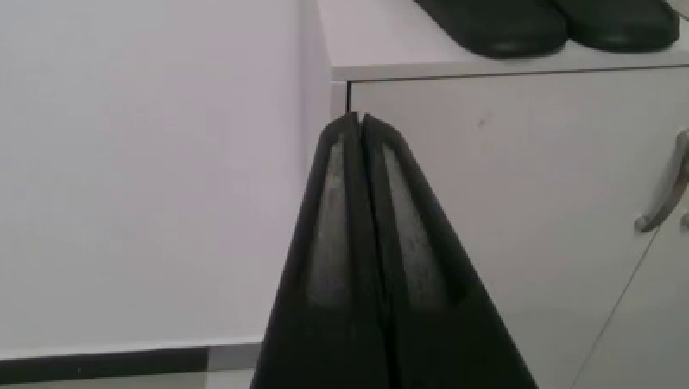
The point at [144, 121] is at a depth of 48.3cm.
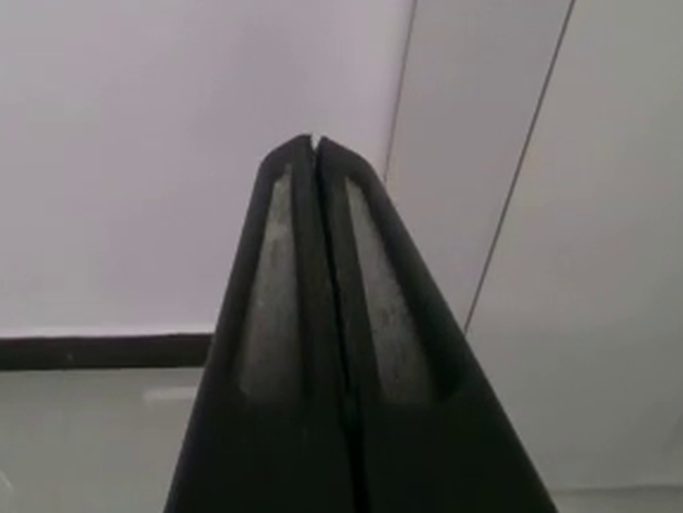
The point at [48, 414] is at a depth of 75.7cm.
